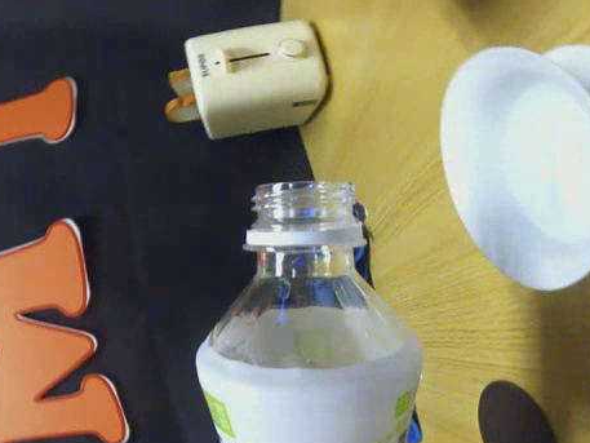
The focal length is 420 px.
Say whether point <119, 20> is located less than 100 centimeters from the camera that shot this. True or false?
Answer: True
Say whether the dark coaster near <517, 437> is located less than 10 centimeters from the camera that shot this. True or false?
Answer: False
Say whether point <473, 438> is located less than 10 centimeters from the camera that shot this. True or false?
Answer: False
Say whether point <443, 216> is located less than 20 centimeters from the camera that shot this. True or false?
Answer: False
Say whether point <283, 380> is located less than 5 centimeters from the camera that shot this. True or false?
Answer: False
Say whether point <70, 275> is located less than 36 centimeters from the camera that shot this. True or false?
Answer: False
